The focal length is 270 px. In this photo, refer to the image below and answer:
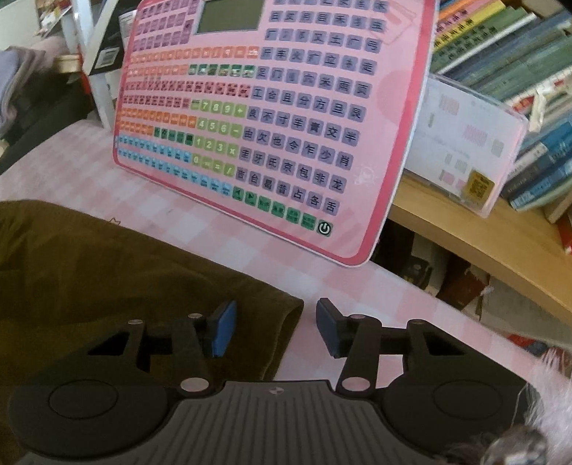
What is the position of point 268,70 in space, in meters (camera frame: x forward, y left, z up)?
(0.169, 0.011, 0.114)

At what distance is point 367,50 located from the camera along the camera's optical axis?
0.136 m

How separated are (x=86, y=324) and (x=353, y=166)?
200mm

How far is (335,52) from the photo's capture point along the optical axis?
146 millimetres

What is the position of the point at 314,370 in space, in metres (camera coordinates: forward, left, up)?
(0.140, -0.016, -0.078)

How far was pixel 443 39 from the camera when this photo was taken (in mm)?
136

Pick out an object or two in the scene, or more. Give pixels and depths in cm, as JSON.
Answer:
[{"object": "bookshelf", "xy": [504, 230], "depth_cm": 15.9}, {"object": "pink button-covered learning tablet", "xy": [268, 116], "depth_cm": 17.9}]

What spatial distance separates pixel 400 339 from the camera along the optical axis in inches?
3.28

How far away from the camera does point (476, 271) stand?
23.6cm

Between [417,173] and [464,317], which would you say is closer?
[464,317]

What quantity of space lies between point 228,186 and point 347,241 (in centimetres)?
10.1

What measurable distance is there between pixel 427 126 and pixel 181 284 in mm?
194

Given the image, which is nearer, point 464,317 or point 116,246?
point 464,317

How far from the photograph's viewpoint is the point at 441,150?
164mm

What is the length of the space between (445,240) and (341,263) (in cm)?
7.5

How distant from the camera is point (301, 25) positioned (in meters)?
0.148

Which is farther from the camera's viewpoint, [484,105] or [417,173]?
[417,173]

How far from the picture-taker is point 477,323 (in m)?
0.153
